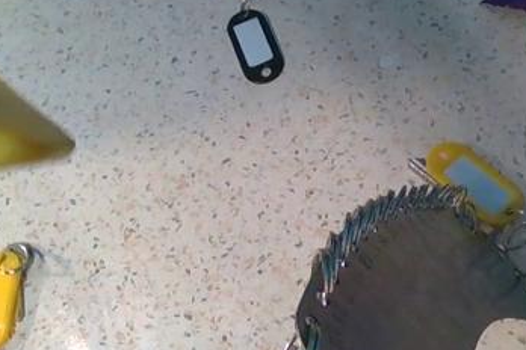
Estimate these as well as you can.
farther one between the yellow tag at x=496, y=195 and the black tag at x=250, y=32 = black tag
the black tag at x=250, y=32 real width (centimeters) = 2.3
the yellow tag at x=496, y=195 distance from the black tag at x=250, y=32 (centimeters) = 15.9
